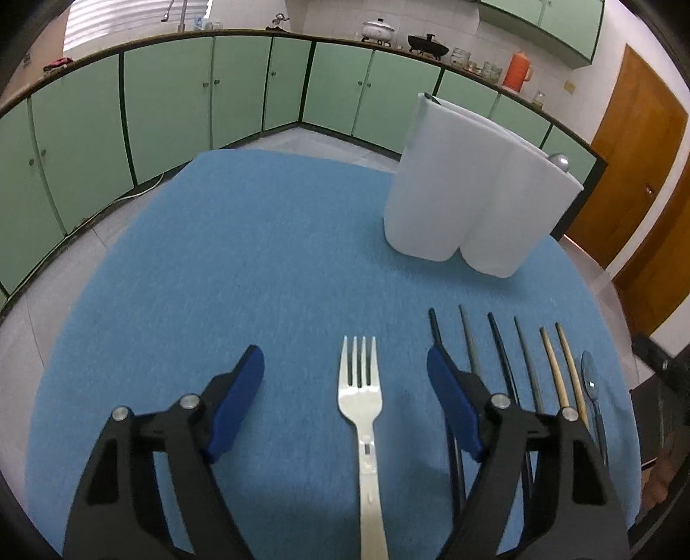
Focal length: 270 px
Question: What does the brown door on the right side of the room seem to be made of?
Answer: Wood

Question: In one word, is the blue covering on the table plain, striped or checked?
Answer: Plain

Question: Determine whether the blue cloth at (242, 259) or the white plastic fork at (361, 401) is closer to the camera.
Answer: white plastic fork

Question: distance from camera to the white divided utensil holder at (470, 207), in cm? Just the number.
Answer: 16.9

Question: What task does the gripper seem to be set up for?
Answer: Picking up or sorting utensils

